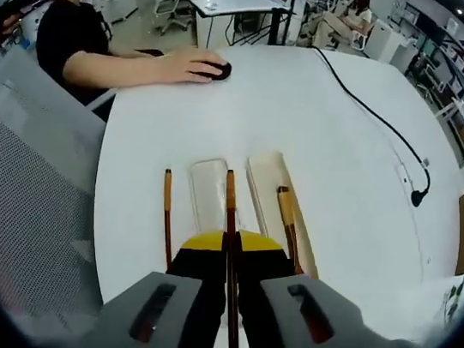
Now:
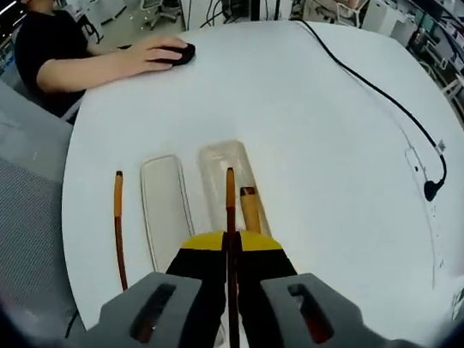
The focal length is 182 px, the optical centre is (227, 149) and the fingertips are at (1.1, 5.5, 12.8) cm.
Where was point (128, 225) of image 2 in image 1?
[177, 219]
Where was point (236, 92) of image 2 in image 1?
[270, 111]
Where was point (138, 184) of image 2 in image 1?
[187, 183]
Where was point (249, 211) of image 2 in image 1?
[286, 214]
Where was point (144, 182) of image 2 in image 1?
[193, 181]
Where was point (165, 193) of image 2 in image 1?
[215, 191]
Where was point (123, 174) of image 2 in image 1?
[172, 172]
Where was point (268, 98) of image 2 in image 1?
[296, 119]
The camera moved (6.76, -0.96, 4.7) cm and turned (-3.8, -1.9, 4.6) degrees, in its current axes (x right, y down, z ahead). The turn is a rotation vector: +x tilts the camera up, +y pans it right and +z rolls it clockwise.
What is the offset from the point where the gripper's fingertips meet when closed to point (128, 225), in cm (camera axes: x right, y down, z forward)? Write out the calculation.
In image 1: (177, 219)
Lens distortion: too large to triangulate
Estimated depth ≈ 17.9 cm
Right of the camera ≈ -11.8 cm
Down from the camera ≈ 9.0 cm
Offset = (right, down, depth) - fingertips = (-11.8, 9.0, 17.9) - (1.1, 5.5, 12.8) = (-12.9, 3.5, 5.1) cm
Between the fingers? no
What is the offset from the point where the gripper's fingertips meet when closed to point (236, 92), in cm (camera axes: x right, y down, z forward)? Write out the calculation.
In image 1: (270, 111)
Lens distortion: small
Corrected for the turn = (270, 111) rotated by (3.8, 1.9, -4.6) degrees = (273, 94)
Disparity in x = 273 - 236 = 37 px
Pixels from centre = 273 - 227 = 46 px
Depth = (focal length · move right - pixels from centre · move ahead) / disparity = (182 · 6.76 - 46 · 4.7) / 37 = (1230.32 - 216.2) / 37 = 1014.12 / 37 = 27.4 cm
Right of the camera ≈ 1.3 cm
Down from the camera ≈ -9.0 cm
Offset = (right, down, depth) - fingertips = (1.3, -9.0, 27.4) - (1.1, 5.5, 12.8) = (0.2, -14.5, 14.6) cm
Between the fingers? no
